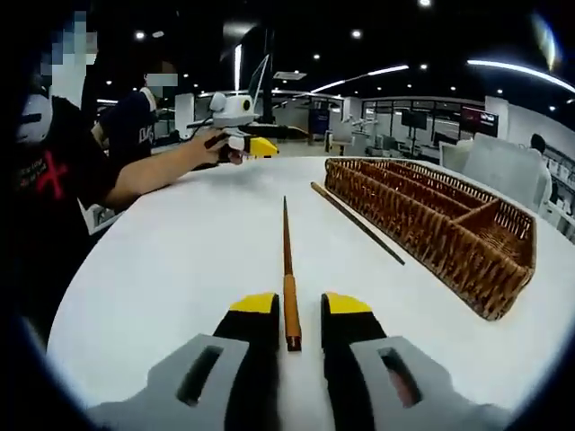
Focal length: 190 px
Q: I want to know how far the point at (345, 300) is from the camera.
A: About 0.10 m.
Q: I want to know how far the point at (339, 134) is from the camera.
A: About 4.37 m.
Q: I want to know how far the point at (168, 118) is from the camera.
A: About 4.53 m.
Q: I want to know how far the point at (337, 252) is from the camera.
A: About 0.18 m.
